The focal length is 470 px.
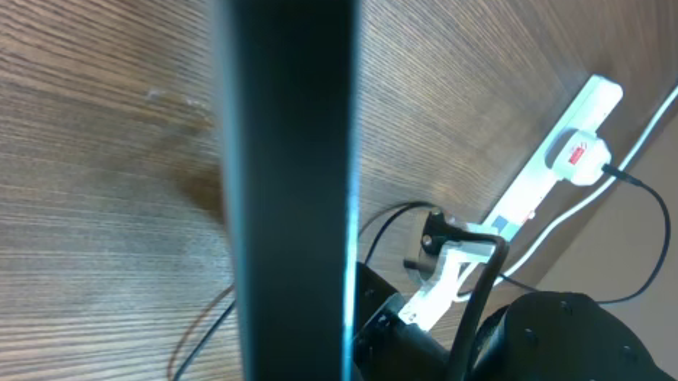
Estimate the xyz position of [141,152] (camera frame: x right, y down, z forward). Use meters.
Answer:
(-0.096, -0.018, 0.224)

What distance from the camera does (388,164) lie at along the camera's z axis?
0.36 metres

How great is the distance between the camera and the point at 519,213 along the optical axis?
0.53 m

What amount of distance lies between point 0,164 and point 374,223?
0.27m

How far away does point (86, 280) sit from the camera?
24.1cm

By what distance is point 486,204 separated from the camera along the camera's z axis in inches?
20.60

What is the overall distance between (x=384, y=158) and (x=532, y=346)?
19.4 centimetres

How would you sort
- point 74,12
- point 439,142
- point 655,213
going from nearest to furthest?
point 74,12 < point 439,142 < point 655,213

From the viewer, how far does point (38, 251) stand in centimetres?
21.5

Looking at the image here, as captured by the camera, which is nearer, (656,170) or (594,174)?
(594,174)

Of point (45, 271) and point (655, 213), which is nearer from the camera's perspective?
point (45, 271)

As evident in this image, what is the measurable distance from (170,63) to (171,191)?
2.76 inches

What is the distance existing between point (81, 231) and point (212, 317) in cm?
13.0

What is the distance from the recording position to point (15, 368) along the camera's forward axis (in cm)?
24.3

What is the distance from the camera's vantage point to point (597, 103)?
19.55 inches

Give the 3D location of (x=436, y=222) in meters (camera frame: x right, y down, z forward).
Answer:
(0.061, 0.020, 0.296)

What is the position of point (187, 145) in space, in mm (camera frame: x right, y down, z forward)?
(-78, -23, 238)

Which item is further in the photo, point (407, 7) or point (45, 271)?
point (407, 7)

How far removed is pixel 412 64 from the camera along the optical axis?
1.035 ft

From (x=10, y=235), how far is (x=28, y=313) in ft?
0.17

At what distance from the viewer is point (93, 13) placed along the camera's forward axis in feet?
0.59

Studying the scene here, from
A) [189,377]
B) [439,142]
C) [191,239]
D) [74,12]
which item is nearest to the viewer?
[74,12]

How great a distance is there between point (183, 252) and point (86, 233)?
0.200 ft
